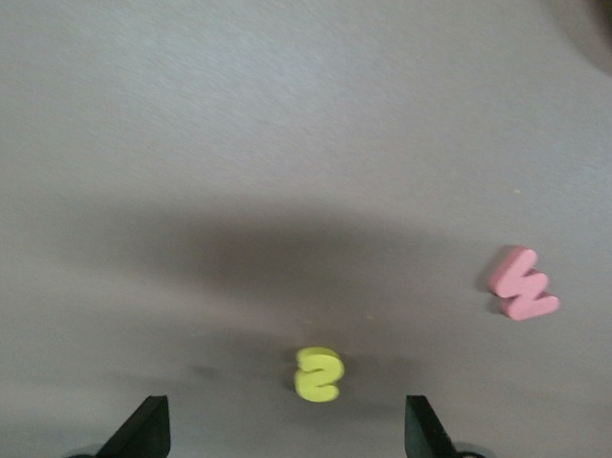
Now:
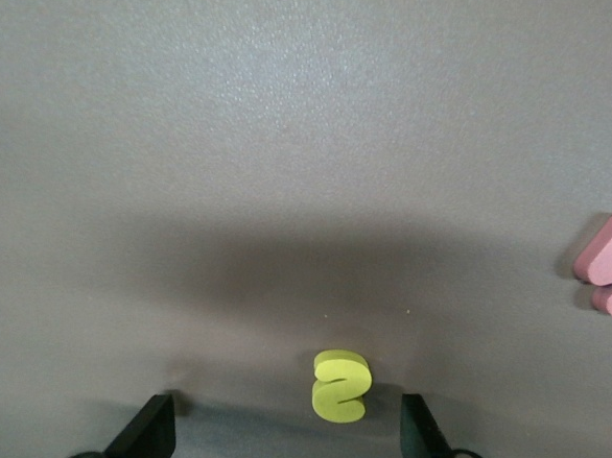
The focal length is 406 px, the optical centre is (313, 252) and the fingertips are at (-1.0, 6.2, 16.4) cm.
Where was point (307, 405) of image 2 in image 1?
[292, 389]
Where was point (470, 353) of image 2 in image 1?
[415, 348]
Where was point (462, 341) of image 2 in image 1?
[409, 338]
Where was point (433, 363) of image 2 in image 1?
[389, 356]
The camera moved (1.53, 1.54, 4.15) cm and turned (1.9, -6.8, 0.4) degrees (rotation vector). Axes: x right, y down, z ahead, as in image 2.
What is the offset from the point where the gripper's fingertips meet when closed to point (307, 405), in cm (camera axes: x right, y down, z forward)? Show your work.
In image 1: (292, 389)
Lens distortion: small
Without the rotation = (292, 389) rotated by (-1.9, 6.8, -0.4) degrees = (341, 404)
Disparity in x = 341 - 307 = 34 px
Pixels from centre = 341 - 313 = 28 px
Depth = (focal length * move right - pixels from centre * move ahead) / disparity = (406 * 1.53 - 28 * 4.15) / 34 = (621.18 - 116.2) / 34 = 504.98 / 34 = 14.9 cm
Right of the camera = (x - centre x) * depth / focal length = (307 - 313) * 14.9 / 406 = -0.2 cm
Down from the camera = (y - centre y) * depth / focal length = (405 - 252) * 14.9 / 406 = 5.6 cm
From the fingertips = (right, down, depth) - fingertips = (-0.2, 5.6, 14.9) - (-1.0, 6.2, 16.4) = (0.8, -0.6, -1.5) cm
Between the fingers? yes
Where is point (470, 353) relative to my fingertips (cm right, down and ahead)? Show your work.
In image 1: (415, 348)
Lens distortion: small, but the shift is too small to rely on once the turn is undone
Depth ≈ 14.6 cm
Right of the camera = (x - centre x) * depth / focal length = (470 - 313) * 14.6 / 406 = 5.6 cm
Down from the camera = (y - centre y) * depth / focal length = (353 - 252) * 14.6 / 406 = 3.6 cm
From the fingertips = (right, down, depth) - fingertips = (5.6, 3.6, 14.6) - (-1.0, 6.2, 16.4) = (6.6, -2.6, -1.8) cm
Between the fingers? no
